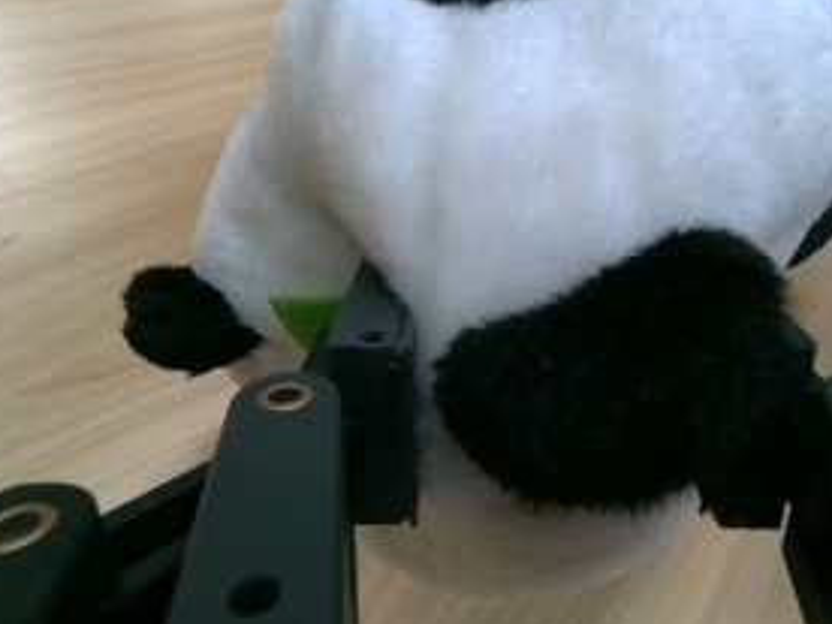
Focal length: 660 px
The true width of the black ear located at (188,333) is 24 millimeters.
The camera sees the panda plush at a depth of 94 millimeters.
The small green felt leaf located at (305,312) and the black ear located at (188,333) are 22 millimeters apart.
